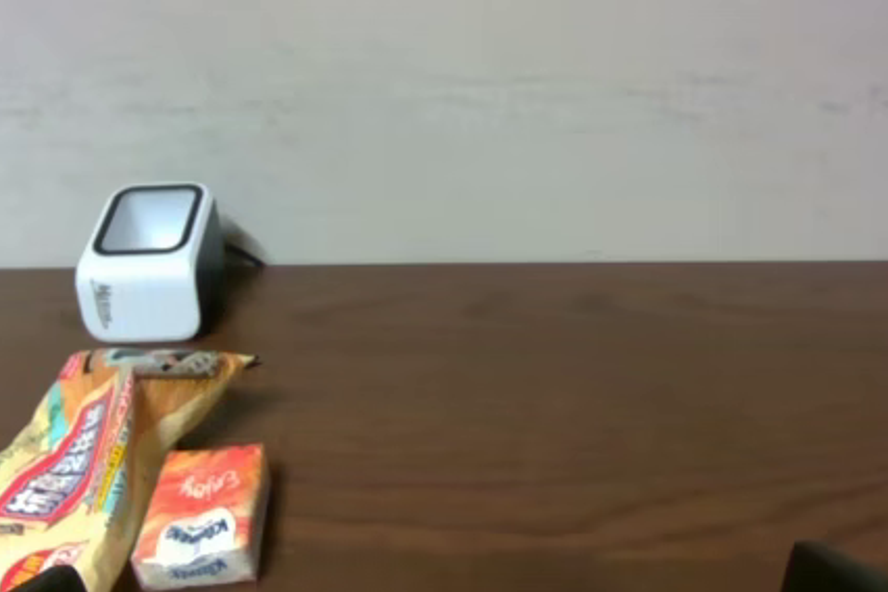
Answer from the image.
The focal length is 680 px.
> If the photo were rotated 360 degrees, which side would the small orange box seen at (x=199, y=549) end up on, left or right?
left
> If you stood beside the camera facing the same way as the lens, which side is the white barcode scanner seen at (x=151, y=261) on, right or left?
left
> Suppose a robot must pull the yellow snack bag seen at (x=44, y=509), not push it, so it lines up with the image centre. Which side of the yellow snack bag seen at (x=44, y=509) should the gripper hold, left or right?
right
